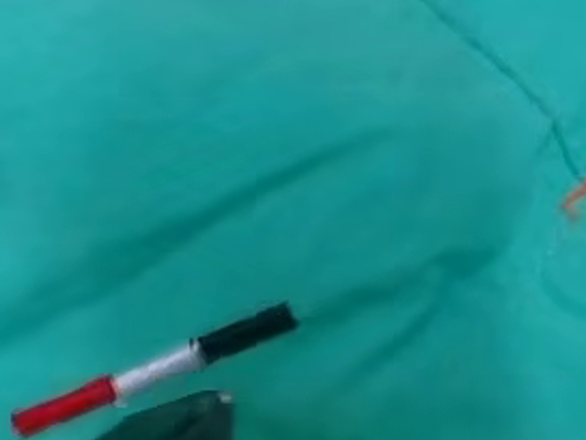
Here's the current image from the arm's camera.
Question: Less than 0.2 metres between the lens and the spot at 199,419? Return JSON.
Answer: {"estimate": true}

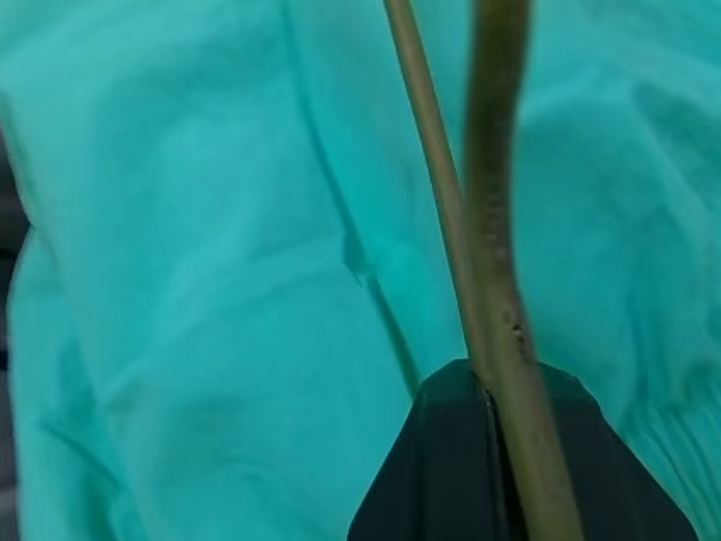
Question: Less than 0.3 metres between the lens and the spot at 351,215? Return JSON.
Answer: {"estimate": true}

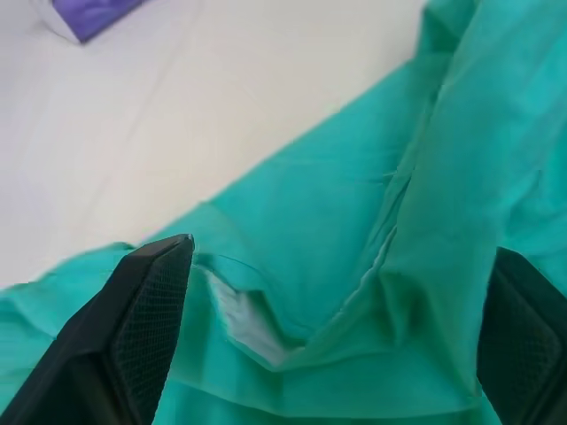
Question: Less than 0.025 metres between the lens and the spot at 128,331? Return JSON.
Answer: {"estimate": false}

